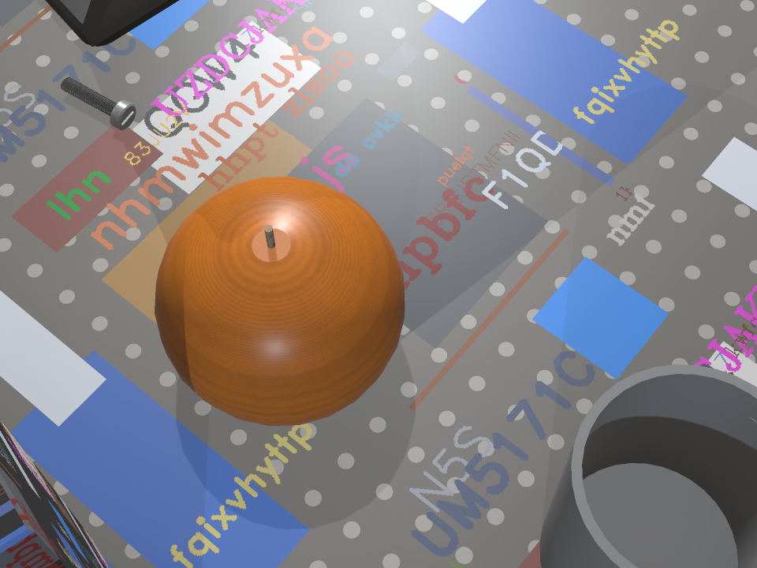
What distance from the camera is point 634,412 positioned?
1.255 feet

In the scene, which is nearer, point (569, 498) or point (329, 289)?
point (569, 498)

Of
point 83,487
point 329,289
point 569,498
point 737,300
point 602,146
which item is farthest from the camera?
point 602,146

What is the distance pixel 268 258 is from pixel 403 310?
2.11 inches

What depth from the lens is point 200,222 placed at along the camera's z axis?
39.7cm

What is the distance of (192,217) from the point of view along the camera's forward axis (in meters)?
0.41

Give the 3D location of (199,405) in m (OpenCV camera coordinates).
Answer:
(-0.064, 0.043, 0.443)

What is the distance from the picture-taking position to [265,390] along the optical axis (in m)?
0.39

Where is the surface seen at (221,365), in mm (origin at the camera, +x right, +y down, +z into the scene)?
(-49, 25, 386)

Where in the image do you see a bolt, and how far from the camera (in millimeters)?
(115,110), 489 millimeters

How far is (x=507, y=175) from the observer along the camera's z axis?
1.597 feet

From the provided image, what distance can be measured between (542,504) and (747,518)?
0.222 feet

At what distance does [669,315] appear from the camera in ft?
1.50

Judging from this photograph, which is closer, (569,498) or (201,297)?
(569,498)

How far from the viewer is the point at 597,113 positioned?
0.50 m

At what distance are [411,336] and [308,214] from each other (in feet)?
0.27

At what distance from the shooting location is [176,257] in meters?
0.40

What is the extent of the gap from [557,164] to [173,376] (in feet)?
0.56
